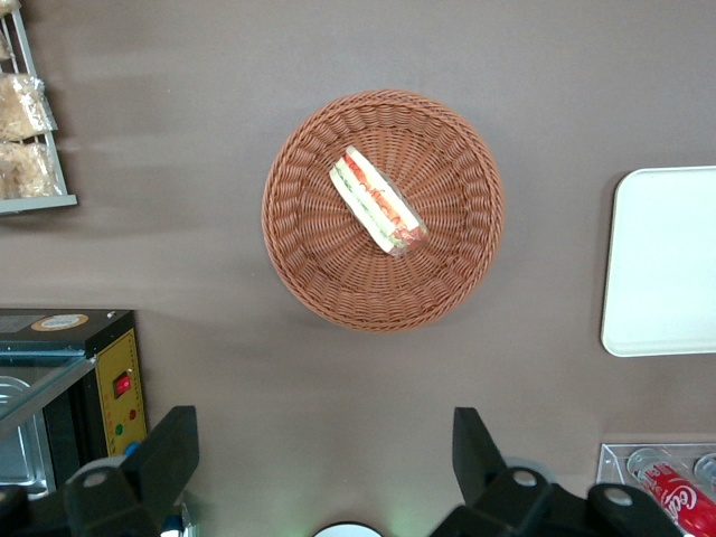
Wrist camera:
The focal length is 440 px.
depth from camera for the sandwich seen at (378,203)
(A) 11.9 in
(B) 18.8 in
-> B
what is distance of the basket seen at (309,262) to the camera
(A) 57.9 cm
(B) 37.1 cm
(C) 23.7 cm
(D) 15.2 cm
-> A
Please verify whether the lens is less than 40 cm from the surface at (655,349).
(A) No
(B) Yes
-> A
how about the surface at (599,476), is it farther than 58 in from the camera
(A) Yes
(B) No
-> B
